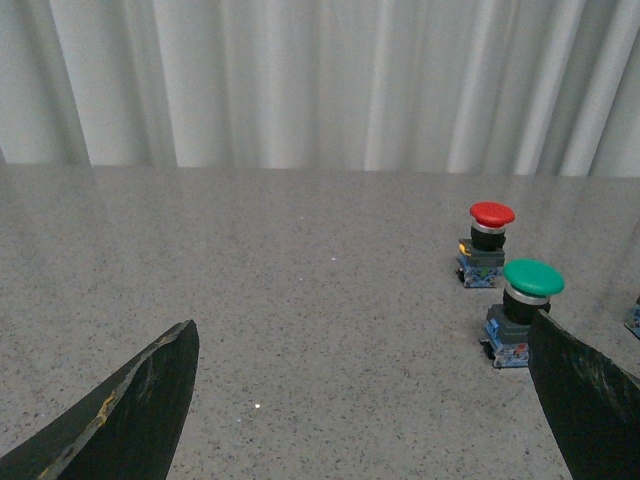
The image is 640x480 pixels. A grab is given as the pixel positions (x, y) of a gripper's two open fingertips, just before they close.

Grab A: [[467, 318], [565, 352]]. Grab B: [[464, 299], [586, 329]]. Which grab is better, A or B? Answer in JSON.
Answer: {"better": "B", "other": "misses"}

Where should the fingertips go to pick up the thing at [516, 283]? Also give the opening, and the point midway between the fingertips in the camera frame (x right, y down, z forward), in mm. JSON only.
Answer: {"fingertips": [[479, 295], [569, 324]], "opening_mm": 60, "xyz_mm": [143, 45, 280]}

